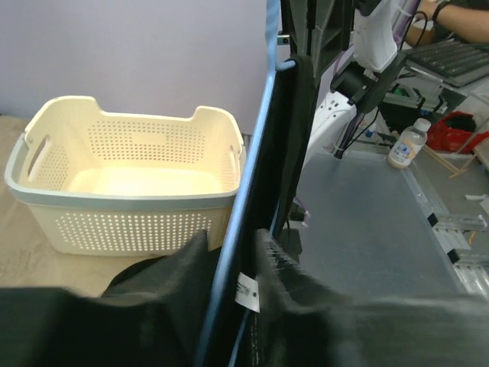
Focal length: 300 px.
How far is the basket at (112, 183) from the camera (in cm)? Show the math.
True size ≈ 29.5 cm
Edge pixels: (117, 255), (129, 114)
Apparent size = √((129 − 117)² + (255 − 114)²) = 142 px
Depth = focal length × true size ÷ apparent size = 300 × 29.5 ÷ 142 = 62.3 cm
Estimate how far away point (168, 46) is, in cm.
72.2
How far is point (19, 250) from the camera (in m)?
0.548
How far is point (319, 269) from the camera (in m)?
0.637
